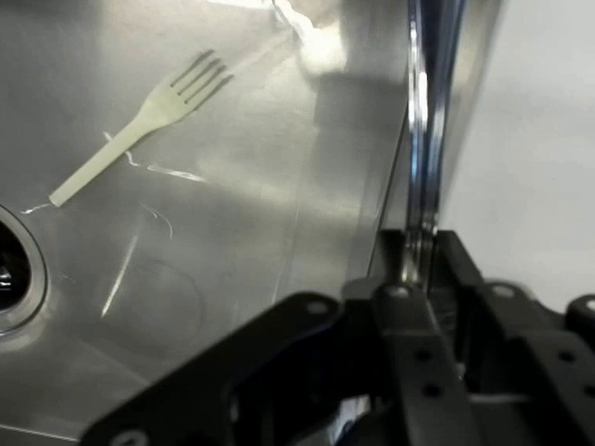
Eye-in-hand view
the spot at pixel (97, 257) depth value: 15.9 inches
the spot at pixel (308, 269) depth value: 15.5 inches
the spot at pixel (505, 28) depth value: 6.5 inches
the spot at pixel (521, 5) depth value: 6.4 inches
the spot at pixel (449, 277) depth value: 5.7 inches
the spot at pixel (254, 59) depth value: 13.4 inches
